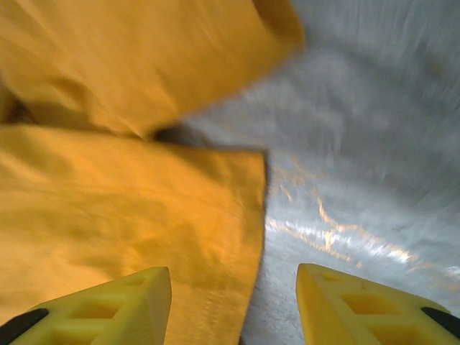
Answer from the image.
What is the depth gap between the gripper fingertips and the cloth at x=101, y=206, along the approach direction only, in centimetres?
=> 8.1cm forward.
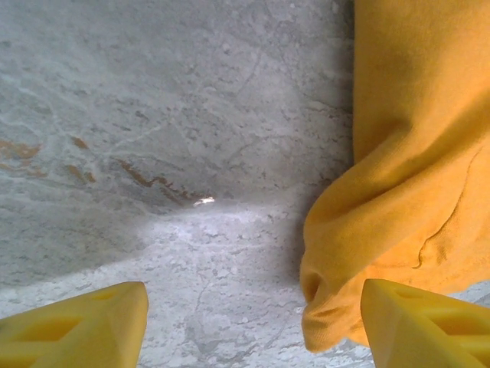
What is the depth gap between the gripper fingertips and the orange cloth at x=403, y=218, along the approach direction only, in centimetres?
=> 1.9cm forward.
